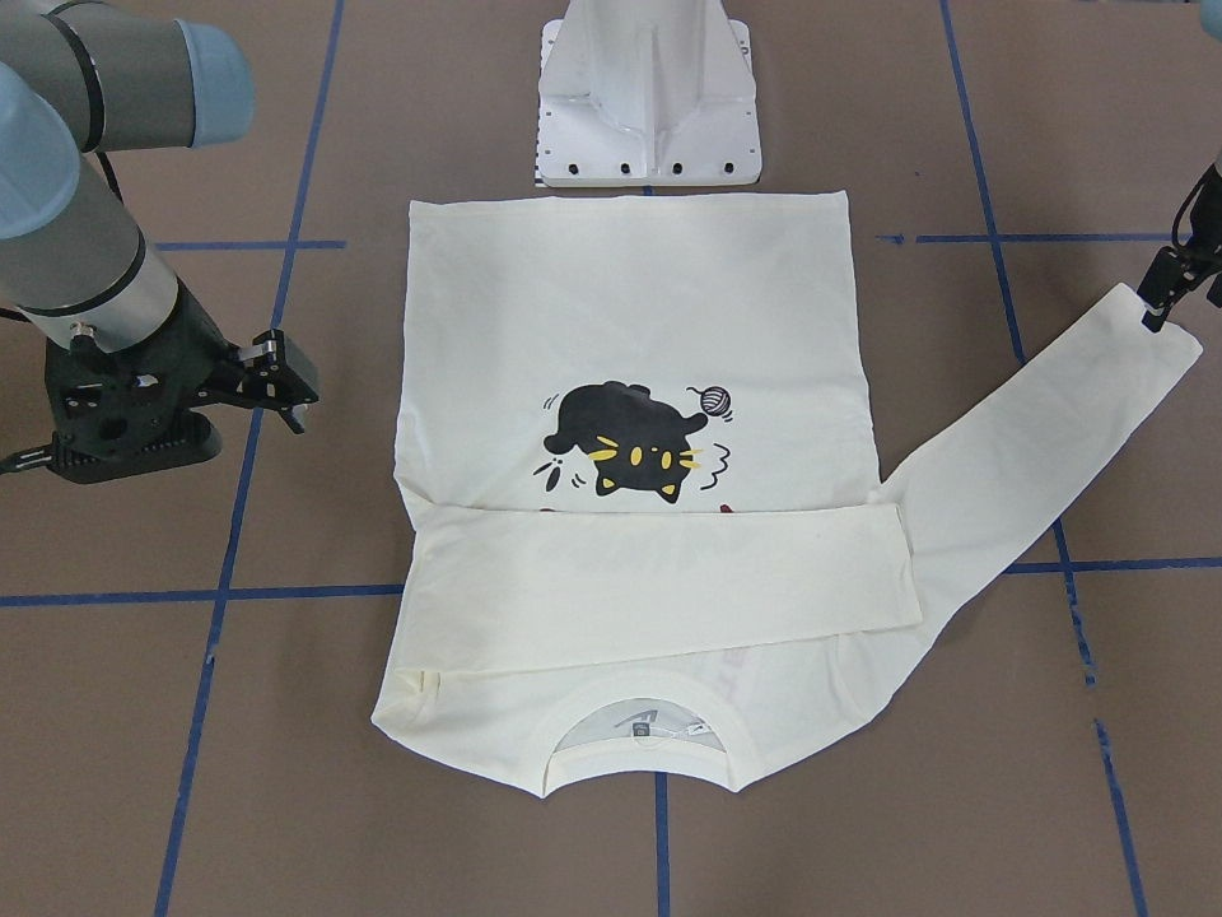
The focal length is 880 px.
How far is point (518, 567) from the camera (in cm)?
82.7
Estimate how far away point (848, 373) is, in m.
0.93
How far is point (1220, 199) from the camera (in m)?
0.82
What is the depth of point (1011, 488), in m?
0.89
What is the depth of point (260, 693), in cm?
77.8
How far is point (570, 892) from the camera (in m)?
0.72
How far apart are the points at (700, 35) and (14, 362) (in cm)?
79.4
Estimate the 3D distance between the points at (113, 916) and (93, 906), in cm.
1.9
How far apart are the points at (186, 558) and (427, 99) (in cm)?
60.4
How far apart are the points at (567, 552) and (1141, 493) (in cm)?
58.1
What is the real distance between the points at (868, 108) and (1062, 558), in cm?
61.1
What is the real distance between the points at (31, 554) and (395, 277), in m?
0.43
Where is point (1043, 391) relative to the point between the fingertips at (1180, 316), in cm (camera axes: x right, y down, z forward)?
-15.6, 8.3, -1.8
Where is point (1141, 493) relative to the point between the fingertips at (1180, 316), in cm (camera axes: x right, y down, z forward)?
-7.1, 19.0, -5.8
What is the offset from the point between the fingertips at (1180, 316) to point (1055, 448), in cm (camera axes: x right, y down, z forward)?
-15.1, 14.4, -4.1
